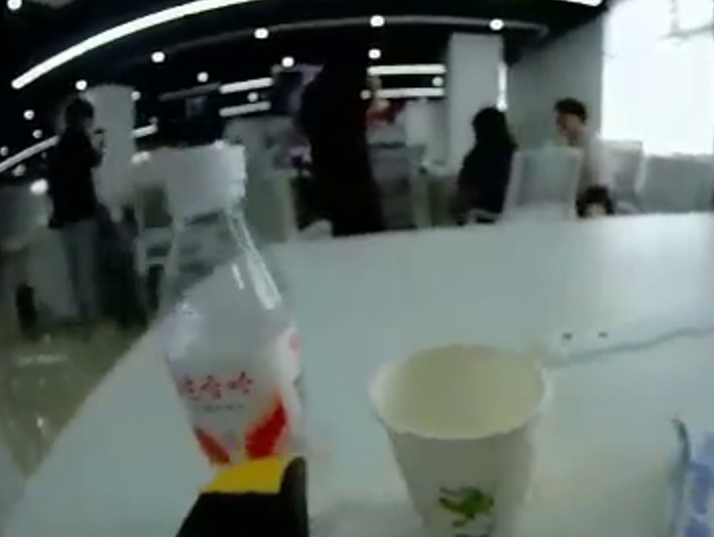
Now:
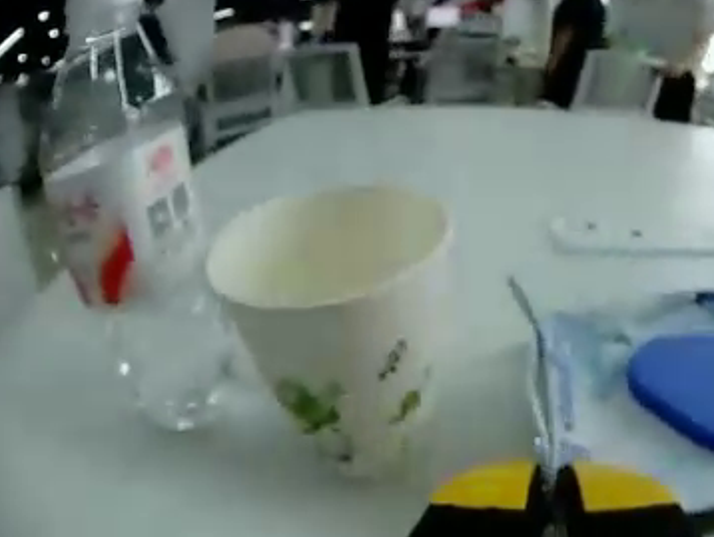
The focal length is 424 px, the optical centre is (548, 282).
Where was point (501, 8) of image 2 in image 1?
[403, 116]
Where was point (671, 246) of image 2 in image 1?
[636, 338]
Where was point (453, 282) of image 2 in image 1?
hidden
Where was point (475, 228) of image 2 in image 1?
hidden
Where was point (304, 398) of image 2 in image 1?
[473, 497]
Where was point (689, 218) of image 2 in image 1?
[640, 307]
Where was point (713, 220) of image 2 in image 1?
[660, 308]
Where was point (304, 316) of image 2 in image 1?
[490, 439]
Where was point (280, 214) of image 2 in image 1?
[395, 370]
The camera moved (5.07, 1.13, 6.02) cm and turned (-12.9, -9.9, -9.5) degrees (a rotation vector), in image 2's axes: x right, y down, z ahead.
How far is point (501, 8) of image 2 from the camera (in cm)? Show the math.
Match in image 1: (403, 116)
Lens distortion: too large to triangulate
Estimated depth ≈ 463.5 cm
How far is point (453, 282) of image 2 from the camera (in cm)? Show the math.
Match in image 1: hidden, so can't triangulate
Estimated depth ≈ 23.0 cm
